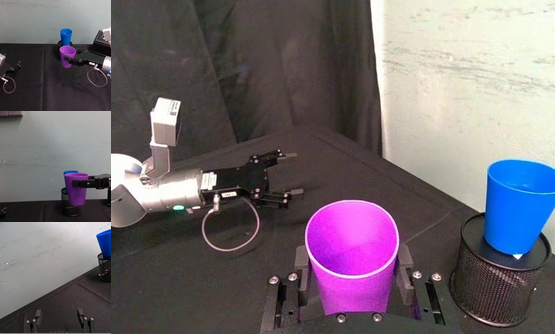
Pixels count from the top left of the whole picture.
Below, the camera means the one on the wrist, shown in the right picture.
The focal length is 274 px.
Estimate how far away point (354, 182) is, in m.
0.58
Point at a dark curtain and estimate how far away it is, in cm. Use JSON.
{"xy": [249, 69], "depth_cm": 76.4}
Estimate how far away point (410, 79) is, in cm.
86.3
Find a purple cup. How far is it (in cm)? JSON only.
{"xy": [352, 257], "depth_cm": 18.2}
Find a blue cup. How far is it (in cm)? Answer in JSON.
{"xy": [517, 205], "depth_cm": 23.8}
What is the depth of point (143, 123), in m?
0.68
